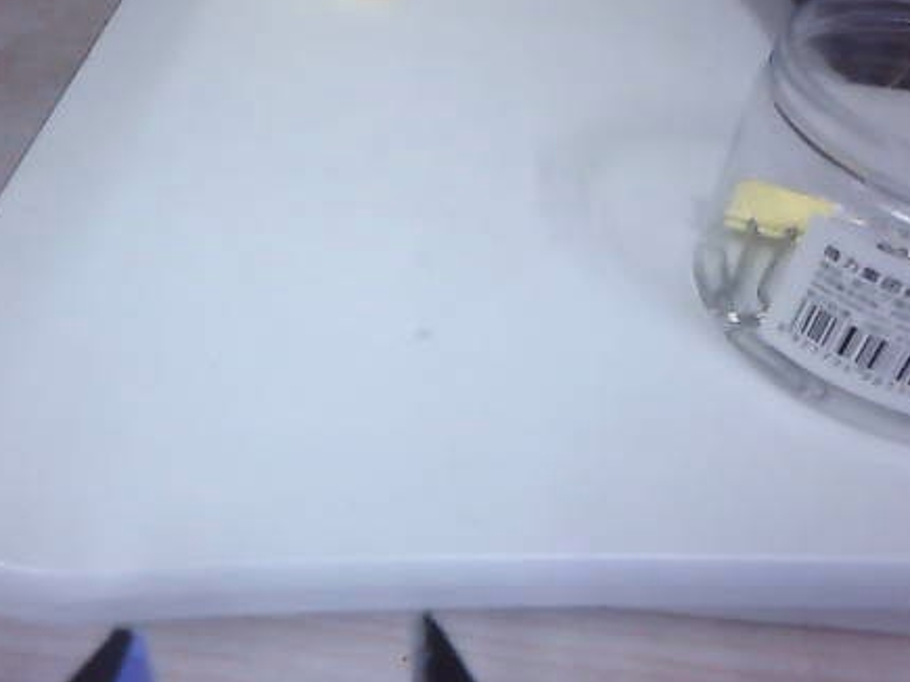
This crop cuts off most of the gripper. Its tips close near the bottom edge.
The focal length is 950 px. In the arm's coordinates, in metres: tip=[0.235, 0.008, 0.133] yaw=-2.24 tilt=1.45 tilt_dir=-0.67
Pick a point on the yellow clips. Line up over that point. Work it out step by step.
Yellow clips: at (779, 210)
Going straight down, the gripper lands: below the picture
Offset right in the picture ≈ 0.100 m
Offset up in the picture ≈ 0.129 m
Picture right, in the arm's axes = (cos(yaw), sin(yaw)) = (cos(-2.24), sin(-2.24)) = (-0.620, -0.784)
Picture up, in the arm's axes = (-sin(yaw), cos(yaw)) = (0.784, -0.620)
Move = offset right × picture right + offset up × picture up = 0.100 × (-0.620, -0.784) + 0.129 × (0.784, -0.620) = (0.039, -0.158) m
Goal = tip + move = (0.235, 0.008) + (0.039, -0.158) = (0.274, -0.150) m
Length of the move = √(0.039² + (-0.158)²) = 0.163 m
Already lined up (within 0.02 m)? 0.163 ≥ 0.02, so no
